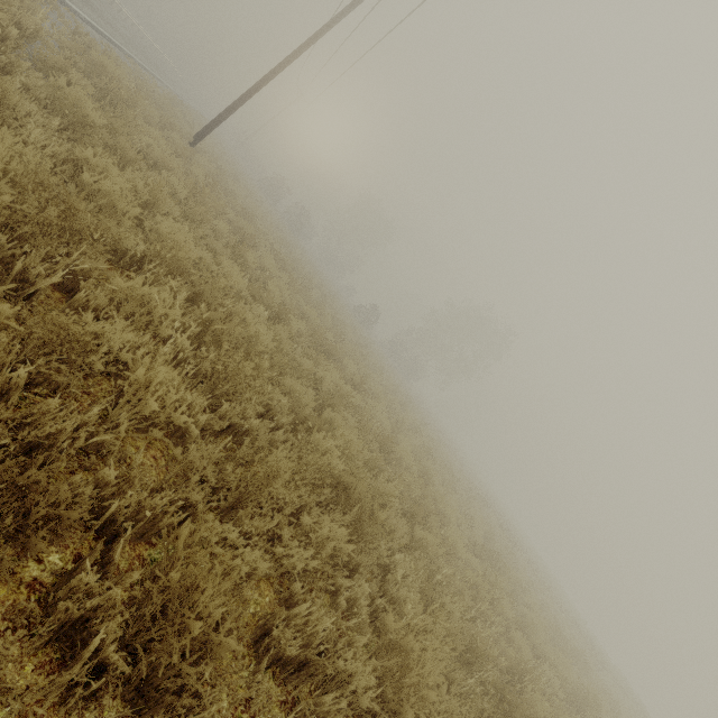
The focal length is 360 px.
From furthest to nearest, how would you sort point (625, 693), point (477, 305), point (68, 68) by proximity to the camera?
point (477, 305)
point (625, 693)
point (68, 68)

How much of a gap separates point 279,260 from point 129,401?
35.6 ft

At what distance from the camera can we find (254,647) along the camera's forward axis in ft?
8.07

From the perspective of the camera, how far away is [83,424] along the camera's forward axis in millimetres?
2283

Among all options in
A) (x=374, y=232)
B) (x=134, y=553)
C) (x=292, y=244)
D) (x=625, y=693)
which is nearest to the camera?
(x=134, y=553)

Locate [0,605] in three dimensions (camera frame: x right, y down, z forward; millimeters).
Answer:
(-1521, 1045, 1523)

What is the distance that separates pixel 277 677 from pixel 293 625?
1.05 ft

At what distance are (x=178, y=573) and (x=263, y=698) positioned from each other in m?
1.20

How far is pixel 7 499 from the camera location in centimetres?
154

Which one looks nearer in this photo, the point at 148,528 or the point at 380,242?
the point at 148,528

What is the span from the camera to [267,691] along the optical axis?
2.34m

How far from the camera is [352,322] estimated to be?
27656mm

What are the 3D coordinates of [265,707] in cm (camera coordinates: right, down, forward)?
(-58, 217, 223)

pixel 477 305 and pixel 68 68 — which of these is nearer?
pixel 68 68

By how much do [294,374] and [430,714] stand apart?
4.53 meters

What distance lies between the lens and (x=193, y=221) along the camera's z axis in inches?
275

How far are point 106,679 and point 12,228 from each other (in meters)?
2.96

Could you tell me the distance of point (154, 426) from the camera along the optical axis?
2857mm

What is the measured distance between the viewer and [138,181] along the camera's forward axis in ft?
16.8

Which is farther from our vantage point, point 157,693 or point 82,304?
point 82,304
